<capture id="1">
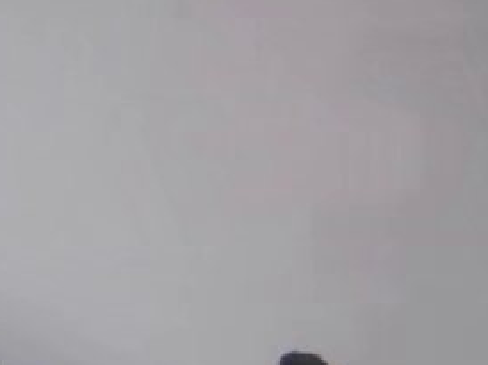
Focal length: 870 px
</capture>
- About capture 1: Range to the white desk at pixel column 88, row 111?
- Roughly 31.1 cm.
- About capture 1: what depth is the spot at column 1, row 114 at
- Close to 30.2 cm.
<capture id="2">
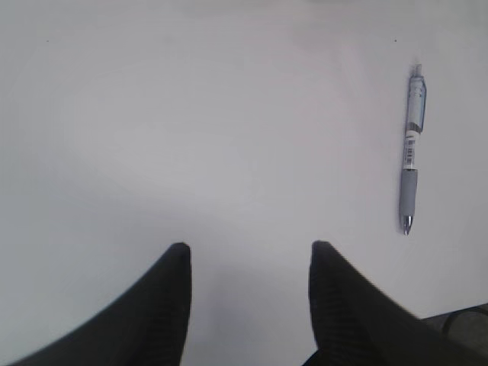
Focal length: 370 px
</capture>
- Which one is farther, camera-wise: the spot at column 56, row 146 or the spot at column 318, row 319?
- The spot at column 56, row 146 sits farther back.
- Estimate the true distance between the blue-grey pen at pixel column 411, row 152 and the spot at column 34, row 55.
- Around 31.1 cm, point to point.
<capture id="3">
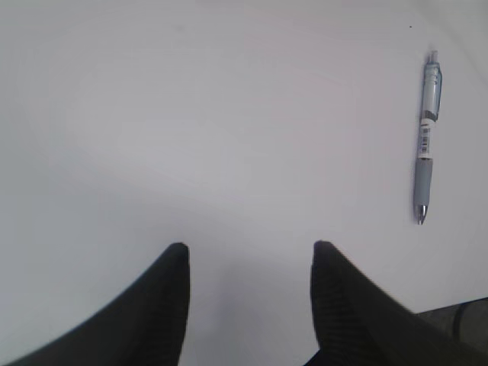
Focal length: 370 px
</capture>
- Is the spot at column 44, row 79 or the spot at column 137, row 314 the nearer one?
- The spot at column 137, row 314 is closest.
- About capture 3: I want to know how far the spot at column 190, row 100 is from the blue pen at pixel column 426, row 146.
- roughly 19.8 cm
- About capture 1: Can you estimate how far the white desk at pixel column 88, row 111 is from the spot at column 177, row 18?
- About 4.9 cm, straight-line.
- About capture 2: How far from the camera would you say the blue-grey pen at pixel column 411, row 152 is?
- About 31.9 cm.
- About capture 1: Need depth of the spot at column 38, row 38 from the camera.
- About 31.0 cm.
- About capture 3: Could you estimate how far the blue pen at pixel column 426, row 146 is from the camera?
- Its depth is about 31.3 cm.
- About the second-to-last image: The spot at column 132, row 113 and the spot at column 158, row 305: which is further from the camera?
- I'd go with the spot at column 132, row 113.
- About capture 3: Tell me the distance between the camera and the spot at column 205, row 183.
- Depth: 29.5 cm.
